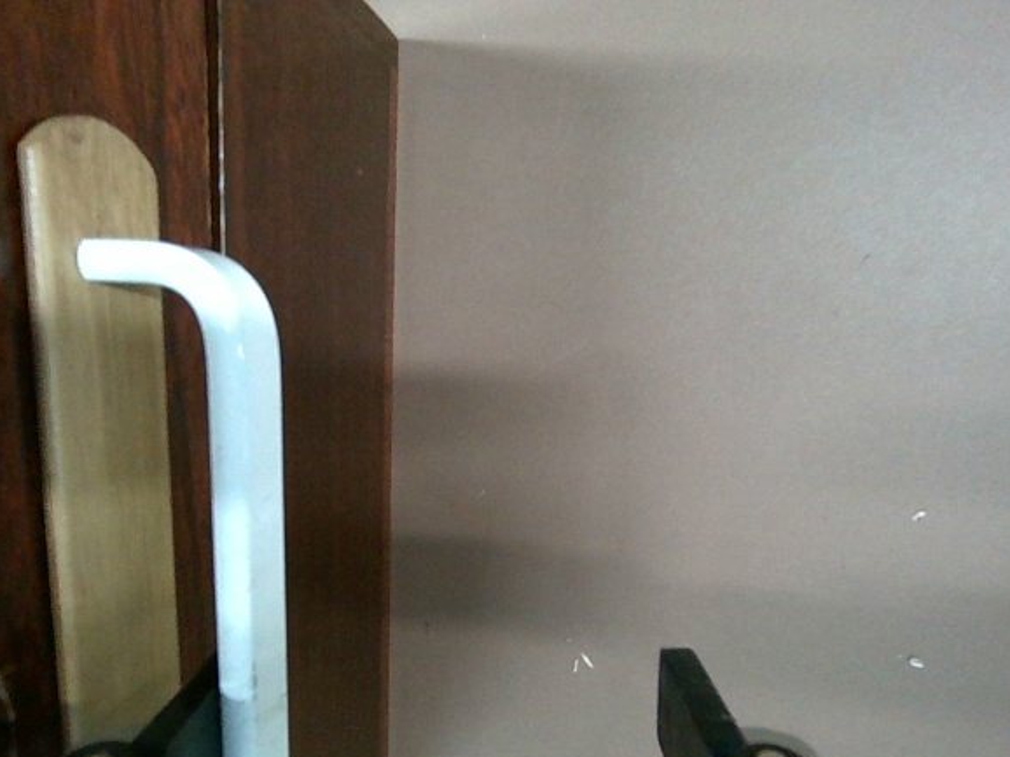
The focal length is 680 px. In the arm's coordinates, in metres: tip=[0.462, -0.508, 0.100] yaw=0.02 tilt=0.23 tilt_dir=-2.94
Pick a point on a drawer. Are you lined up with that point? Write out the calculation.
Drawer: pixel (98, 437)
Going straight down, the gripper lands at: (540, 545)
Error right in the image ≈ -0.055 m
Error up in the image ≈ 0.066 m
Image right, in the arm's axes = (cos(yaw), sin(yaw)) = (cos(0.02), sin(0.02)) = (1.000, 0.020)
Image up, in the arm's axes = (-sin(yaw), cos(yaw)) = (-0.020, 1.000)
Move = error right · image right + error up · image up = -0.055 · (1.000, 0.020) + 0.066 · (-0.020, 1.000) = (-0.056, 0.065) m
Target = tip + move = (0.462, -0.508) + (-0.056, 0.065) = (0.406, -0.443) m
Length of the move = √((-0.056)² + 0.065²) = 0.086 m
Lined up (within 0.02 m)? 0.086 ≥ 0.02, so no
